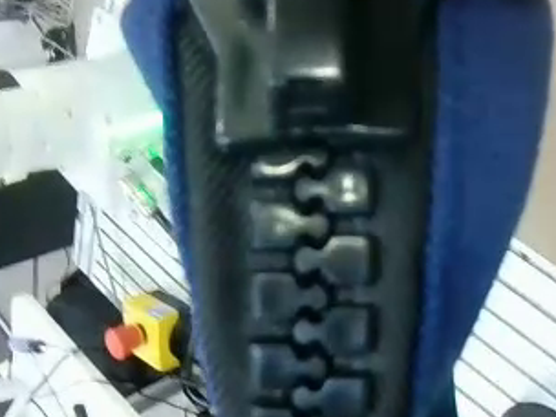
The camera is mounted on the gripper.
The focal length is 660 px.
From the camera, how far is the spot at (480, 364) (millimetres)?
Depth: 563 mm.
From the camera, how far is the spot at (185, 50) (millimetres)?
Depth: 76 mm.
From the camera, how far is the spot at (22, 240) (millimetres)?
Depth: 2276 mm.
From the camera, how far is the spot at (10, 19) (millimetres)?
Depth: 2317 mm.
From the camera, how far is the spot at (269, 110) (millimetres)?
Depth: 66 mm.
